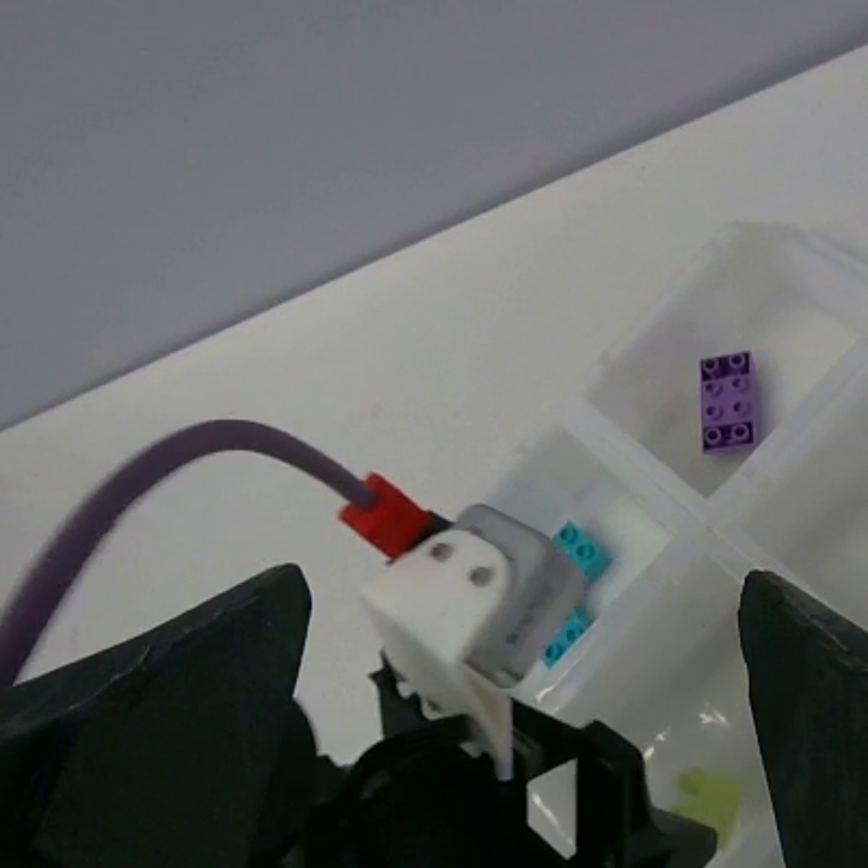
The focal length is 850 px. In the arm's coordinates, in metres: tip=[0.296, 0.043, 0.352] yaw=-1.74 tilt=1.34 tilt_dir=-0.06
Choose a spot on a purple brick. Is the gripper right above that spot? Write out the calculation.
Purple brick: pixel (728, 375)
Going straight down, the gripper lands at: (824, 780)
Offset right in the picture ~ -0.024 m
Offset up in the picture ~ 0.231 m
Picture right, in the arm's axes = (cos(yaw), sin(yaw)) = (cos(-1.74), sin(-1.74)) = (-0.168, -0.986)
Picture up, in the arm's axes = (-sin(yaw), cos(yaw)) = (0.986, -0.168)
Move = offset right * picture right + offset up * picture up = -0.024 * (-0.168, -0.986) + 0.231 * (0.986, -0.168) = (0.232, -0.015) m
Target = tip + move = (0.296, 0.043) + (0.232, -0.015) = (0.528, 0.028) m
Distance to move = sqrt(0.232**2 + (-0.015)**2) = 0.232 m
Lined up (within 0.02 m)? 0.232 >= 0.02, so no
